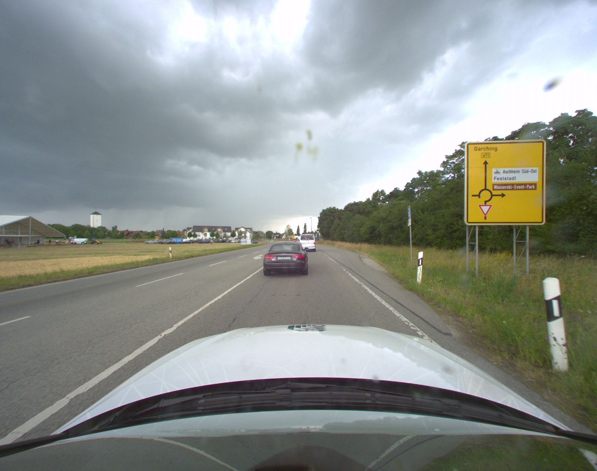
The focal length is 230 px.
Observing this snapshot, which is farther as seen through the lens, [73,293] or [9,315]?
[73,293]

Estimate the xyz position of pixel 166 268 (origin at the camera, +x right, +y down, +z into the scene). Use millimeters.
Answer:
(-7478, 1845, 13348)

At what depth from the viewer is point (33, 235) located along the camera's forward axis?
226 feet

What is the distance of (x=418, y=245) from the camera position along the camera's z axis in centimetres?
2325

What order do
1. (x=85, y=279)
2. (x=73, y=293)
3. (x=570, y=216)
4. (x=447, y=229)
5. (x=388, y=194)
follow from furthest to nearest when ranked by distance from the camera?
(x=388, y=194)
(x=447, y=229)
(x=570, y=216)
(x=85, y=279)
(x=73, y=293)

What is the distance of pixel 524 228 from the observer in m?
12.1

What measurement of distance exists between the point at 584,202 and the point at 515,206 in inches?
237

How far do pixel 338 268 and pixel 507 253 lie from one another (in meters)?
10.7

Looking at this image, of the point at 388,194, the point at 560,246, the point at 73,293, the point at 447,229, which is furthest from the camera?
the point at 388,194

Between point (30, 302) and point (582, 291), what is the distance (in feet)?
43.3

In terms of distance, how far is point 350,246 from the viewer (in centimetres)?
3377

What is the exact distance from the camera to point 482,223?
804 centimetres

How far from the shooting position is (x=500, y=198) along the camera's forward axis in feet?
26.1

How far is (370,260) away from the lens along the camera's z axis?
54.3ft

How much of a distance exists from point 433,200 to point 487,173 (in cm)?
1873

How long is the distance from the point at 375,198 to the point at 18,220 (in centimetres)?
8662

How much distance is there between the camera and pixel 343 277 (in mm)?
8775

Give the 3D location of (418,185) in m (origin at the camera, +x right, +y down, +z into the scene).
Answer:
(22.94, -9.43, 43.81)

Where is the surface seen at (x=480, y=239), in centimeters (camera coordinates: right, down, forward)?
(1300, 27, 1623)

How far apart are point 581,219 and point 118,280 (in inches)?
809

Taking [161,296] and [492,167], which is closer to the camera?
[161,296]

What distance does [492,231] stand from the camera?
15267 millimetres
